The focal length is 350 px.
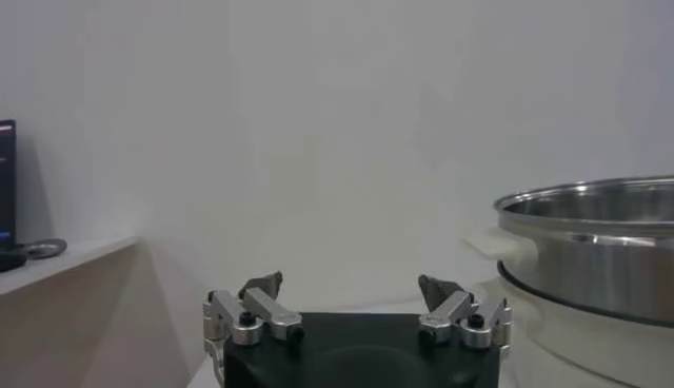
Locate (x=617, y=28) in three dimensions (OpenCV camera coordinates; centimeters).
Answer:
(51.1, -31.0, 62.7)

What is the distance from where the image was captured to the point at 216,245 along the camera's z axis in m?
0.685

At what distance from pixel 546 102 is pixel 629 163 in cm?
19.5

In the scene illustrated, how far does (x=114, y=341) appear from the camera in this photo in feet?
2.345

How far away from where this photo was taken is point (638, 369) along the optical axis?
25.6cm

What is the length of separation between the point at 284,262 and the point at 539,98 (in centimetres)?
57.4

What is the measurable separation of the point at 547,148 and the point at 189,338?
2.626 ft

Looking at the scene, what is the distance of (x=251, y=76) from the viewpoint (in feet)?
2.134

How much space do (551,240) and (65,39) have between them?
84.9 cm

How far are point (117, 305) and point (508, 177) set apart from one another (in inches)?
32.22

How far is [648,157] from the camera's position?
0.645 meters

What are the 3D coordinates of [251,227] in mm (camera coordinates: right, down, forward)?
(-168, 53, 679)

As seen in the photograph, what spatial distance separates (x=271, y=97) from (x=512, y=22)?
0.466 meters

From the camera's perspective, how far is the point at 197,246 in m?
0.686

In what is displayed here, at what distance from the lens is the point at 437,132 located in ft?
2.146

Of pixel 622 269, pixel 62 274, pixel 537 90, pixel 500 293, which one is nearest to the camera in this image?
pixel 622 269

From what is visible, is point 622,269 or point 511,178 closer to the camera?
point 622,269

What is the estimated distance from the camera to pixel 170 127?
66.2 cm

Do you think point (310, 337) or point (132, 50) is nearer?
point (310, 337)

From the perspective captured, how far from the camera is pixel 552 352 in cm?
31.9

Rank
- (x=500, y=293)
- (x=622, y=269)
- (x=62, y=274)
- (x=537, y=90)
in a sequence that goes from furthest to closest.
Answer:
(x=62, y=274) > (x=537, y=90) > (x=500, y=293) > (x=622, y=269)

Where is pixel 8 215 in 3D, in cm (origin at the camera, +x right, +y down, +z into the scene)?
(-60.7, 2.9, 63.8)
